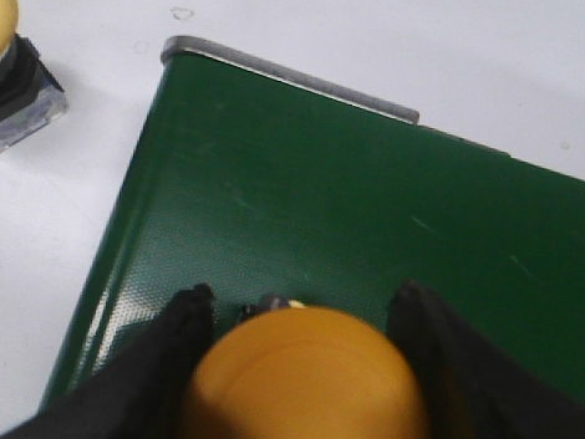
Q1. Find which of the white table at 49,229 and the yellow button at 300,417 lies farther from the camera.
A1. The white table.

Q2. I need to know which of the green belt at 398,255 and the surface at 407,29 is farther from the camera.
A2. The surface at 407,29.

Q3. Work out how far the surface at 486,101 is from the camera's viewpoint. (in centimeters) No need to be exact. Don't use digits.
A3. Twenty-eight centimetres.

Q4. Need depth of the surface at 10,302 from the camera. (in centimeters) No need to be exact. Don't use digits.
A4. Twenty-two centimetres.

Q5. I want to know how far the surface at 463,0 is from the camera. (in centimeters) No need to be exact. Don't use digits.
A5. Twenty-eight centimetres.

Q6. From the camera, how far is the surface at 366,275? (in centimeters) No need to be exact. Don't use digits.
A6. Eighteen centimetres.

